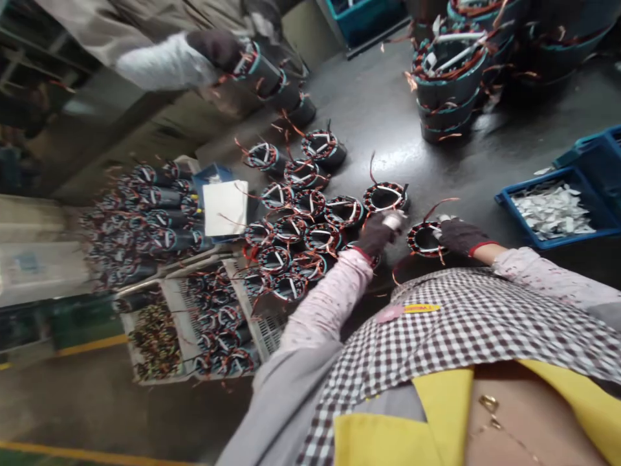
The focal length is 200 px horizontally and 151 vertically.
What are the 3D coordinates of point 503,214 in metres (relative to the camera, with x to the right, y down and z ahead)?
(0.471, -0.061, 0.399)

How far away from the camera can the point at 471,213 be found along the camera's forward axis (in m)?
0.436

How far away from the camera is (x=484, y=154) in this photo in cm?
42.8

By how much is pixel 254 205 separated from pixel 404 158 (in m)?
0.608

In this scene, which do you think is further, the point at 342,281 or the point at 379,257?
the point at 379,257

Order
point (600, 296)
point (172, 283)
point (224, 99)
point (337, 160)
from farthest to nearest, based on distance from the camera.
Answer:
point (172, 283), point (224, 99), point (337, 160), point (600, 296)

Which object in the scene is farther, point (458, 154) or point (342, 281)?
point (458, 154)

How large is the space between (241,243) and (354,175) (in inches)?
21.75

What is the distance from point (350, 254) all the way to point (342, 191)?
0.355 metres

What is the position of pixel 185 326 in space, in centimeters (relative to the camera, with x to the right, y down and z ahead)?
(-54.4, 56.4, 108.5)

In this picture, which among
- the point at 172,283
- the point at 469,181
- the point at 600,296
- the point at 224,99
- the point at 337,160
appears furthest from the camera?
the point at 172,283

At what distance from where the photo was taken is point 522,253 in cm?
26.4

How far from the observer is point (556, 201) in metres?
0.318

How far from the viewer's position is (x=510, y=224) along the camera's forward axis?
39.3 cm

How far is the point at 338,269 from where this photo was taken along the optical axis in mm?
379

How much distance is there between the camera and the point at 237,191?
0.791 metres

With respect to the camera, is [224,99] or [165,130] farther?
[165,130]

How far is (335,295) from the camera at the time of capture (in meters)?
0.360

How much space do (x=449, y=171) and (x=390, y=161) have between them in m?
0.176

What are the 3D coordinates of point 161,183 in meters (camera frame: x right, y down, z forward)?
(-0.602, -0.274, 1.042)

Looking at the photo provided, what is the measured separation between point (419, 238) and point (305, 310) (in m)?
0.370

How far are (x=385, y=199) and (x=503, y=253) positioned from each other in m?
0.346

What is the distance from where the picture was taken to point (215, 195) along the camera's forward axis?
83.6 centimetres
